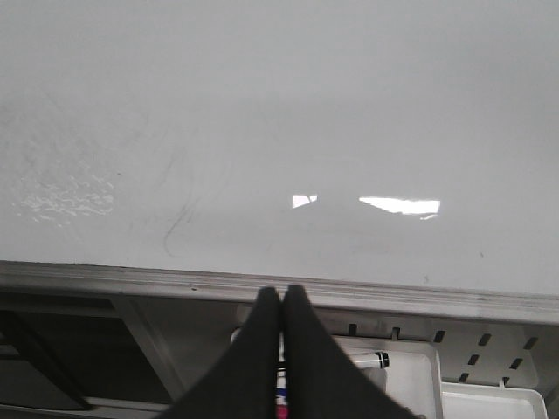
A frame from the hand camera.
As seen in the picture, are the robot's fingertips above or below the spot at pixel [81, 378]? Above
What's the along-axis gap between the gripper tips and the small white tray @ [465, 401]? 24.6 centimetres
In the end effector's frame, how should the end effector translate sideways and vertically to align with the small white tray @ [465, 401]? Right 19.3 centimetres, down 28.4 centimetres
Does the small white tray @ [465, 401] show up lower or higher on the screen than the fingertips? Lower
